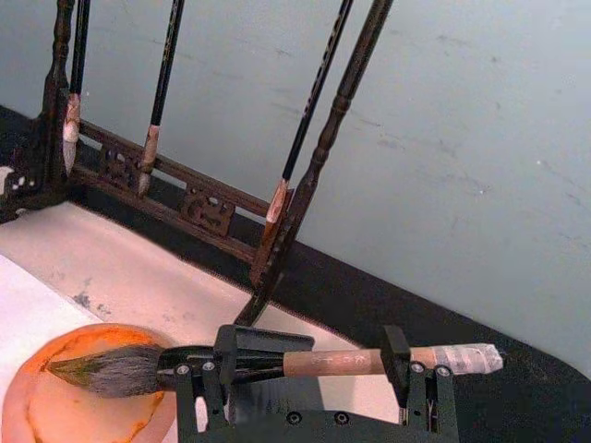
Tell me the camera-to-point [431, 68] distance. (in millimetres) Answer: 391 mm.
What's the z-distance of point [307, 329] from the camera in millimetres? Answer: 346 mm.
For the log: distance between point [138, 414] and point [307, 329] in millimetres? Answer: 173 mm.
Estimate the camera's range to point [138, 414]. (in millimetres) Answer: 207 mm.
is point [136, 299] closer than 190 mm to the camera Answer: No.
